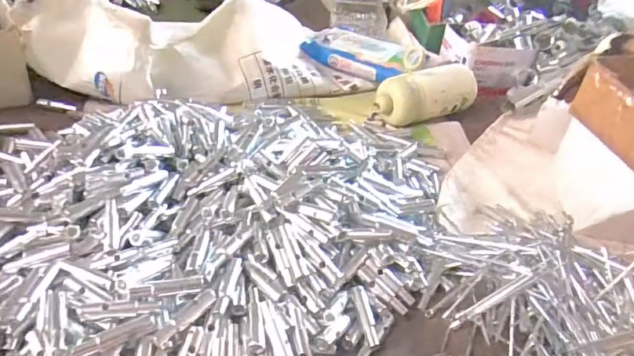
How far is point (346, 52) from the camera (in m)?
0.73
